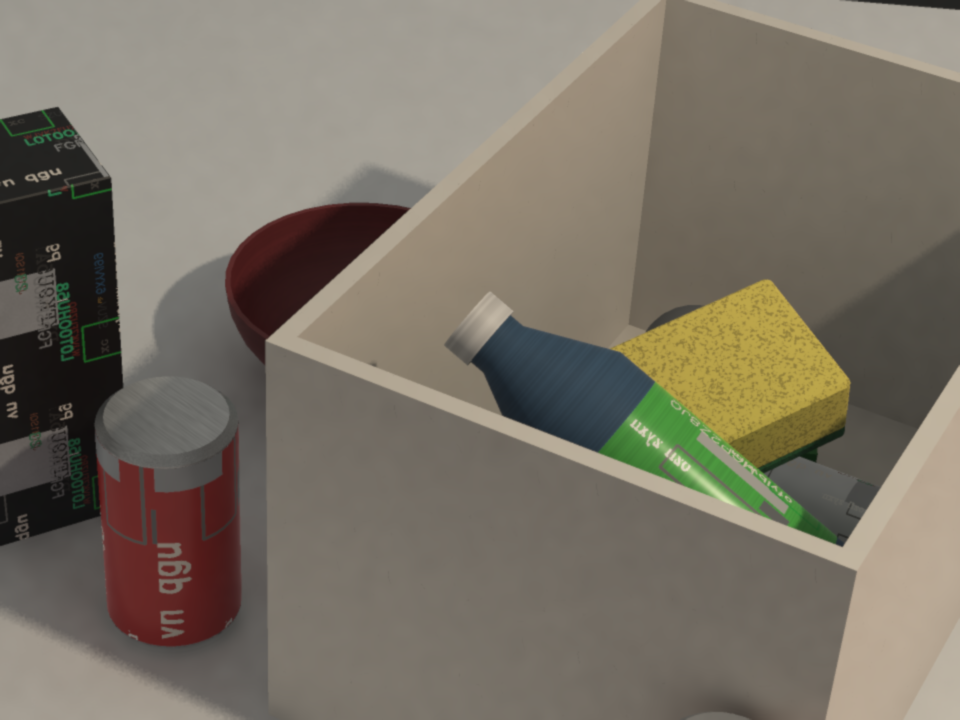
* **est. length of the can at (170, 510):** 133 mm
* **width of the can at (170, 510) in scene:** 64 mm
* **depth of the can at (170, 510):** 1007 mm
